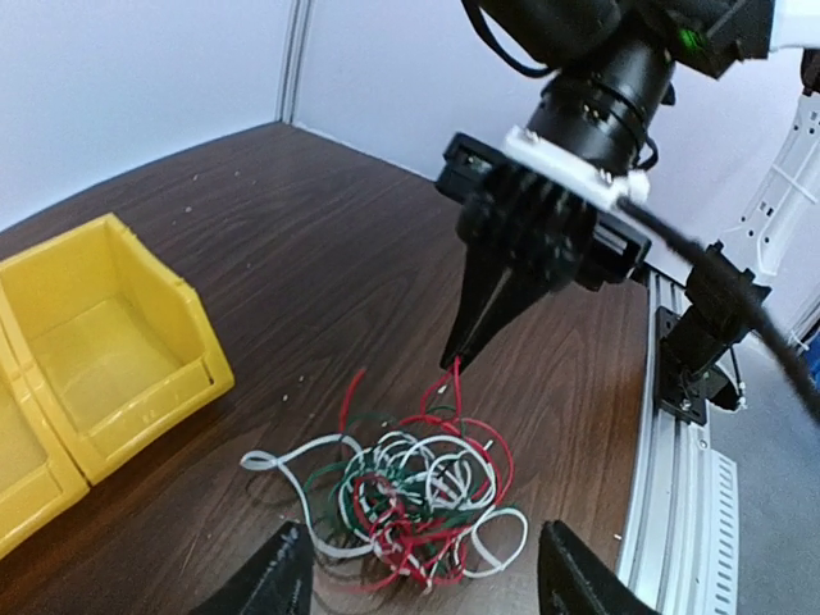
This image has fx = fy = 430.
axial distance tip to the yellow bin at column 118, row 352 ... 182 mm
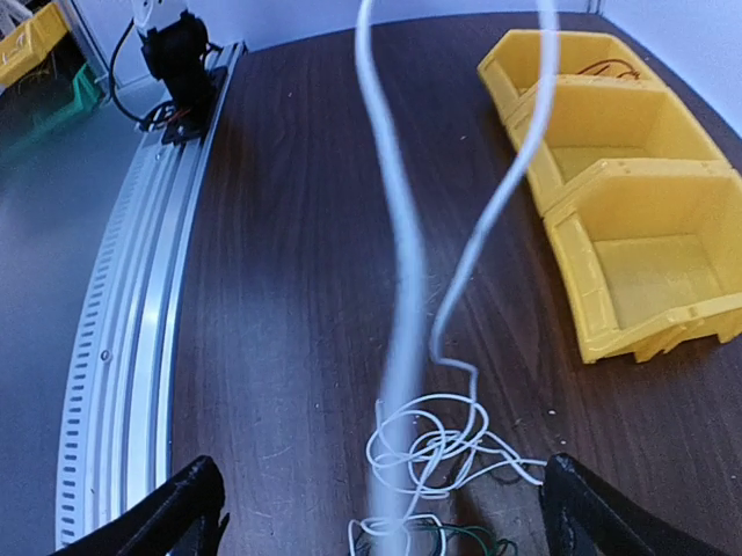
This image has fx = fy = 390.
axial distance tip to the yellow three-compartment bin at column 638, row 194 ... 190 mm
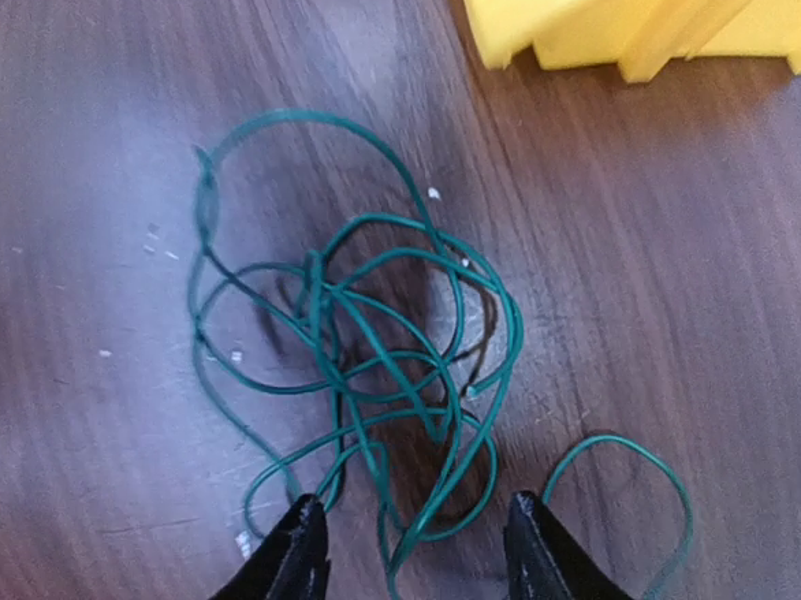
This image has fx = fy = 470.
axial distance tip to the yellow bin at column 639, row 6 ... 49 mm
